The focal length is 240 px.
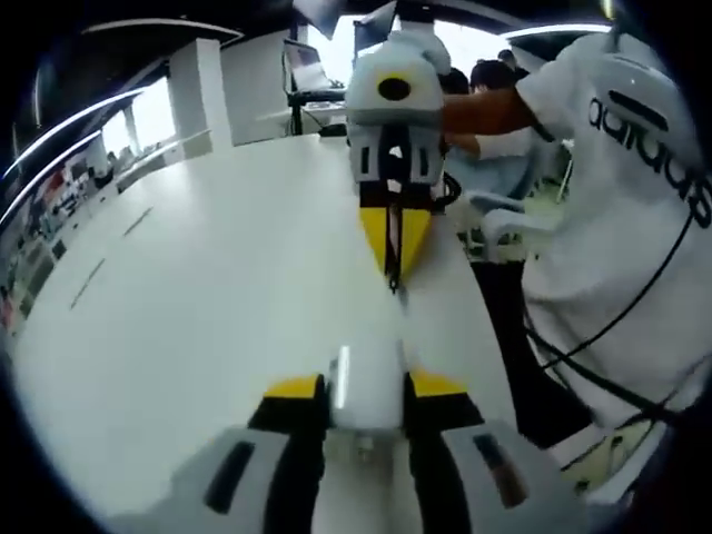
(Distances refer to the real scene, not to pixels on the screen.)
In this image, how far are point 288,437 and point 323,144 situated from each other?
0.620 m

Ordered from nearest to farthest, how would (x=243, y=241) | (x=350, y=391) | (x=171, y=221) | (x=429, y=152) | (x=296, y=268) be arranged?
1. (x=350, y=391)
2. (x=429, y=152)
3. (x=296, y=268)
4. (x=243, y=241)
5. (x=171, y=221)

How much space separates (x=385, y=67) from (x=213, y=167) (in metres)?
0.585

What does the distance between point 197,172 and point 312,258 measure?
561 mm

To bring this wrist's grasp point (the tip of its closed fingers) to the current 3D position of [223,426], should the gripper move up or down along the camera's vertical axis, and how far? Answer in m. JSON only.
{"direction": "down", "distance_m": 0.047}

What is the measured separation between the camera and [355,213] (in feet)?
0.878

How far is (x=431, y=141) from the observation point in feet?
0.564

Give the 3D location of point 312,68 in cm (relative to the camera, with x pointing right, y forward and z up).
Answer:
(-20.1, 69.9, 81.7)

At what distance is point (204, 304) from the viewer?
170 millimetres

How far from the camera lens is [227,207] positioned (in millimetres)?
304

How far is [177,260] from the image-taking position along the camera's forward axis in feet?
0.711

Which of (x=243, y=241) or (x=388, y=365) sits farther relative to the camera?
(x=243, y=241)

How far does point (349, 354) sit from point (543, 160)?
3.105ft

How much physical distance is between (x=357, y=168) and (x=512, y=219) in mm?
398

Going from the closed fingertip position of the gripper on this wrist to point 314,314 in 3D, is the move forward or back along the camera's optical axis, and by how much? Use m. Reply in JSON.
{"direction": "forward", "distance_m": 0.041}

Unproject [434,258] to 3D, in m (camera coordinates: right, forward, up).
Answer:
(0.067, 0.206, 0.007)

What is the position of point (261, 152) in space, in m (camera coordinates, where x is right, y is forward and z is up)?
(-0.268, 0.545, 0.307)

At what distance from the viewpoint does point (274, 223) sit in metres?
0.260

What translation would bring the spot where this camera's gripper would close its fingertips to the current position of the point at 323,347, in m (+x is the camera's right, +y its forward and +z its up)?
(-0.022, 0.020, -0.003)

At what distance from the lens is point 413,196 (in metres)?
0.173

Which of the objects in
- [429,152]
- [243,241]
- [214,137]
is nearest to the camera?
[429,152]

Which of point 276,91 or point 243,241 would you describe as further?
point 276,91

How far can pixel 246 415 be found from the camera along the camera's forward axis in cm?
10.7

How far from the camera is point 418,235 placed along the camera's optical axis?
16.9 centimetres

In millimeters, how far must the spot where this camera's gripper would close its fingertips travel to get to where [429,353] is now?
50

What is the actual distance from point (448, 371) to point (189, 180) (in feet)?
2.152

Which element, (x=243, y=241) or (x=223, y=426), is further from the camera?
(x=243, y=241)
